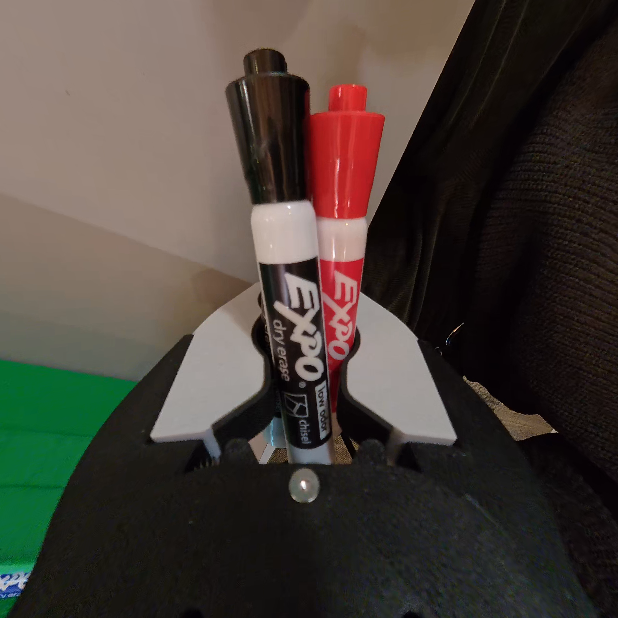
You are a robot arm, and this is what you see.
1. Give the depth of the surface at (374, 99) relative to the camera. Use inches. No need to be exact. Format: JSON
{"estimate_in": 6}
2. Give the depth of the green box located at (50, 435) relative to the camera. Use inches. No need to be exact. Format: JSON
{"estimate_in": 4}
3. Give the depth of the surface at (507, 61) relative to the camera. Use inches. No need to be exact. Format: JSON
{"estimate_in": 8}
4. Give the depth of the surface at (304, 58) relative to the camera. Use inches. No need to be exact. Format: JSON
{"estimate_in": 5}
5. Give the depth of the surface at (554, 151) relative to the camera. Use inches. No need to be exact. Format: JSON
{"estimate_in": 7}
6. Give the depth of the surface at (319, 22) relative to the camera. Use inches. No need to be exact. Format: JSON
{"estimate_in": 5}
